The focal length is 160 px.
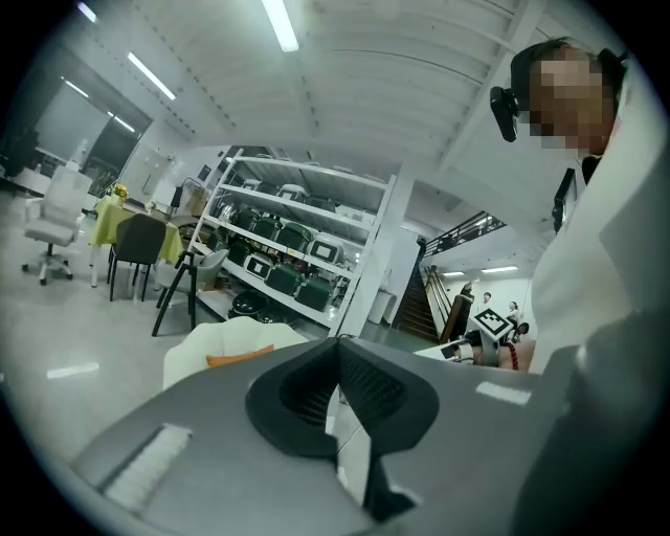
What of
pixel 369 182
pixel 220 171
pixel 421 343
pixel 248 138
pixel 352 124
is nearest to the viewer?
pixel 369 182

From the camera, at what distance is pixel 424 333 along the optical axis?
344.4 centimetres

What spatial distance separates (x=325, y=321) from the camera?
121.9 centimetres

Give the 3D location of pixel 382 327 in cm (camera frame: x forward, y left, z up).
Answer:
(331.4, -101.1, -143.2)

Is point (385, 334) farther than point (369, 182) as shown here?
Yes

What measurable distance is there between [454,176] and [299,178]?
2060 mm

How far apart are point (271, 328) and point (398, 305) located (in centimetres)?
315.7

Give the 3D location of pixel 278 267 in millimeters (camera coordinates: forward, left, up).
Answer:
(1388, 532, -39)

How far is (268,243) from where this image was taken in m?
1.350

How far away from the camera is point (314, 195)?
1.508 m

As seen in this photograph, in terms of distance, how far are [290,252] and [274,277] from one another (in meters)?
0.291

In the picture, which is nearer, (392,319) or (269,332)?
(269,332)

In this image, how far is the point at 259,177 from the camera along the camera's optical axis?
201.3 cm

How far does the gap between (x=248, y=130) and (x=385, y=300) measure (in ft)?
14.923

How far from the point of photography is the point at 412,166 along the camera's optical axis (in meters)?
1.755

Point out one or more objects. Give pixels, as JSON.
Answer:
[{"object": "pillow", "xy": [240, 358]}]

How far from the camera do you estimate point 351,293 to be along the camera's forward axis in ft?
3.970

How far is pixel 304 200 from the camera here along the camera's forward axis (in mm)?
1566
